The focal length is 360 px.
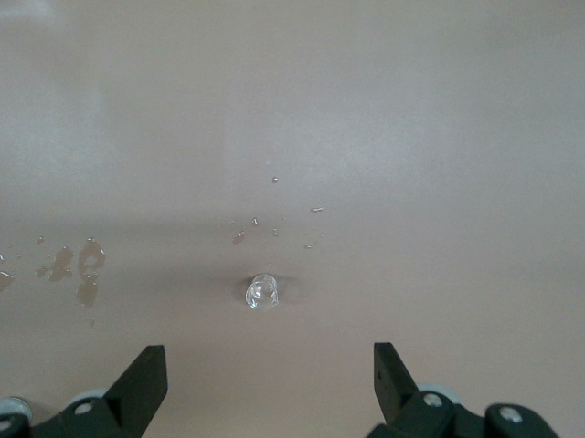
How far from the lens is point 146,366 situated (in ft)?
0.434

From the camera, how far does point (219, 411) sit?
658mm

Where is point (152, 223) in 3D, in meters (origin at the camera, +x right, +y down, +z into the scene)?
(-0.248, 0.005, 0.613)

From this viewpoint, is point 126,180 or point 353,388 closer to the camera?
point 126,180

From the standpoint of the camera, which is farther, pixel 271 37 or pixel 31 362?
pixel 31 362

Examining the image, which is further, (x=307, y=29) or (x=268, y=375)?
(x=268, y=375)

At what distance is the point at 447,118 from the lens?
59.5 cm

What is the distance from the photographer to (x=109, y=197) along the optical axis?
60.7cm

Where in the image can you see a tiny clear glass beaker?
(262, 292)

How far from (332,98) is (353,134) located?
0.230 feet

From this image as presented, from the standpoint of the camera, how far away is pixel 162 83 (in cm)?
58.4

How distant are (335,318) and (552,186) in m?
0.445

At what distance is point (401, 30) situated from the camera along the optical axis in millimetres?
577

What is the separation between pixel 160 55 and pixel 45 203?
32.3 cm

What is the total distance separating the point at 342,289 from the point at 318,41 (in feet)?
1.392

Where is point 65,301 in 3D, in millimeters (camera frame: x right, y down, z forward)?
(-411, 146, 628)

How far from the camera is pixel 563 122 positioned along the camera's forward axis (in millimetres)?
597

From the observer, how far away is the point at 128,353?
64.1 centimetres
